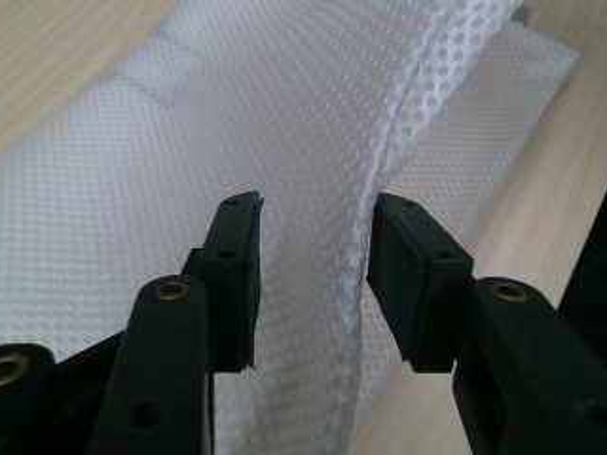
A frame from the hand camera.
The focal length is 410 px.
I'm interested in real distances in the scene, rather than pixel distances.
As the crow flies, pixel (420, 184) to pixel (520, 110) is 3.1 inches.
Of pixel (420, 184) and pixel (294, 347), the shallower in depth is pixel (294, 347).
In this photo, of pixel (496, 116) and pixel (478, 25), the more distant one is pixel (496, 116).
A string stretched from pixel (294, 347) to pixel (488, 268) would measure 4.9 inches.
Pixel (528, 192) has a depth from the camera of 8.4 inches.
